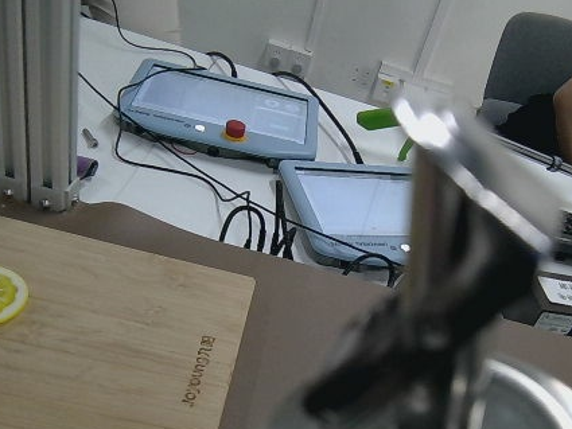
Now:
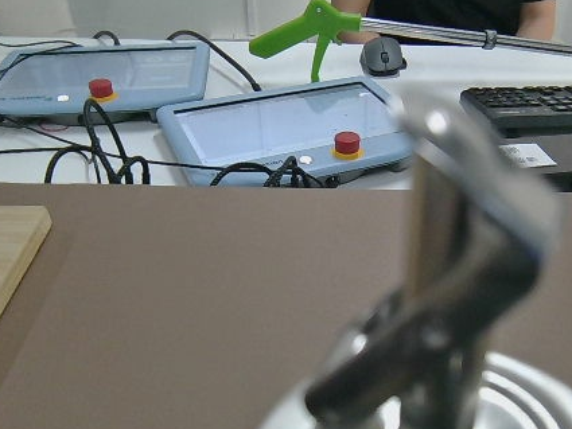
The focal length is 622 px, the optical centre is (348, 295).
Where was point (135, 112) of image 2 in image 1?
[256, 156]
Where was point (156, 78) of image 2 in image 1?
[276, 126]
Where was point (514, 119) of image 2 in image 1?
[566, 246]
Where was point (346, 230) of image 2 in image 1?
hidden
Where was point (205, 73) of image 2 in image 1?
[316, 131]
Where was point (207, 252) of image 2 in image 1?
hidden
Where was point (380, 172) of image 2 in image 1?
hidden
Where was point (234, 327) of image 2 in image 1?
hidden
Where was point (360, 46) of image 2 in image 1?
hidden
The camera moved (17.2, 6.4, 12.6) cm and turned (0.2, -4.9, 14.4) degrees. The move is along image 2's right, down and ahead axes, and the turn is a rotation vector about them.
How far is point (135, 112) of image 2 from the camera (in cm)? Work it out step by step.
In image 1: (256, 156)
Lens distortion: small
Corrected for the turn = (256, 156) rotated by (-0.2, 4.9, -14.4) degrees = (278, 180)
Shift in x = 278 - 135 = 143 px
Pixels from centre = 278 - 348 = -70 px
Depth = (focal length · move right - pixels from centre · move ahead) / shift = (622 · 17.2 - (-70) · 12.6) / 143 = (10698.4 - (-882)) / 143 = 11580.4 / 143 = 81.0 cm
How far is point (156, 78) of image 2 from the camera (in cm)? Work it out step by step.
In image 1: (276, 126)
Lens distortion: small
Corrected for the turn = (276, 126) rotated by (-0.2, 4.9, -14.4) degrees = (290, 146)
Shift in x = 290 - 156 = 134 px
Pixels from centre = 290 - 348 = -58 px
Depth = (focal length · move right - pixels from centre · move ahead) / shift = (622 · 17.2 - (-58) · 12.6) / 134 = (10698.4 - (-730.8)) / 134 = 11429.2 / 134 = 85.3 cm
